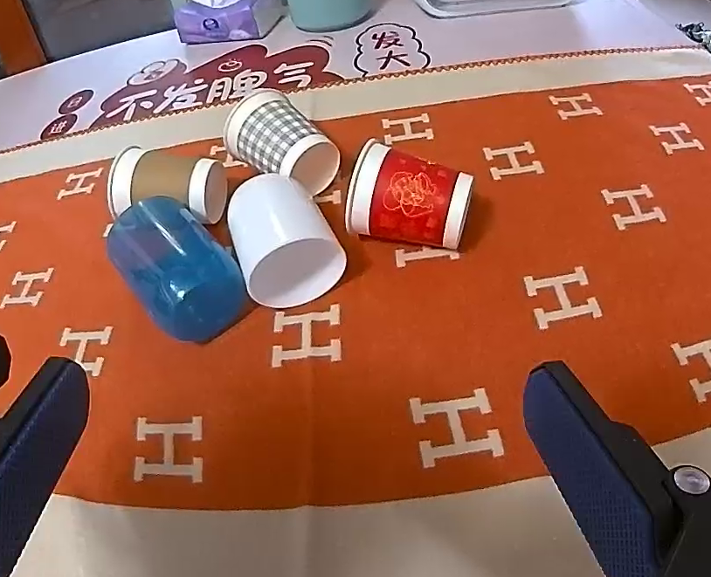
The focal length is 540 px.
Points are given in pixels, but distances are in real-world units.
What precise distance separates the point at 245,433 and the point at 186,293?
0.097 m

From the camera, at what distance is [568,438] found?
0.102m

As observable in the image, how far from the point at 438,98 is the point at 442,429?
0.353 m

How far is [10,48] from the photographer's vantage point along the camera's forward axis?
77.0 cm

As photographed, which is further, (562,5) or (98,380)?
(562,5)

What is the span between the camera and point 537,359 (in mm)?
320

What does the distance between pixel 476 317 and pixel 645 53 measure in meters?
0.448

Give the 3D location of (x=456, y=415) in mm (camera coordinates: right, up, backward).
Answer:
(59, -75, -306)

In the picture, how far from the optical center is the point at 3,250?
45.9 centimetres

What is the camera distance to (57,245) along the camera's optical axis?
45.2 centimetres

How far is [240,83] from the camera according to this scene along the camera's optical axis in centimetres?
60.6

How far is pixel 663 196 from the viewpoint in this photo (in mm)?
389

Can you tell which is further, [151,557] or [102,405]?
[102,405]

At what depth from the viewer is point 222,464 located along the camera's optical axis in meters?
0.301

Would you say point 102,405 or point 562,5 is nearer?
point 102,405

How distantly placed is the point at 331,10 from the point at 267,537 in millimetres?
633

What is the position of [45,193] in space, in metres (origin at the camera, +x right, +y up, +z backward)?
(-0.340, 0.098, -0.513)
